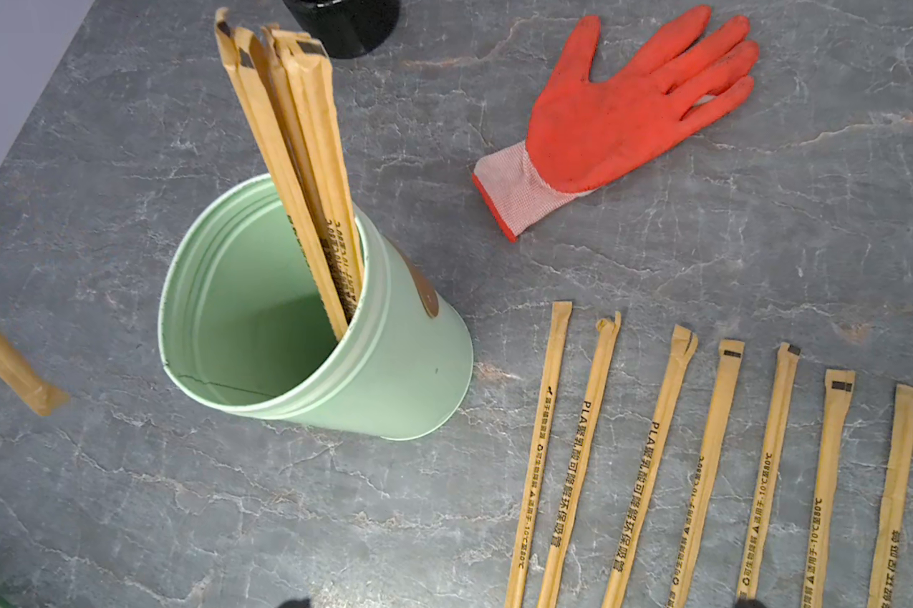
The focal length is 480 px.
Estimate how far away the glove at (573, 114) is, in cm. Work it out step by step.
Actual size ≈ 22.0 cm
Opposite edges: (473, 174), (739, 16)
Apparent size = √((739 - 473)² + (174 - 16)²) = 309 px
Distance = focal length · actual size / apparent size = 480 · 22.0 / 309 = 34.2 cm
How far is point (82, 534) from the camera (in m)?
0.382
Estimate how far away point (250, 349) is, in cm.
26.3
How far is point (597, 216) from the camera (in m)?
0.356
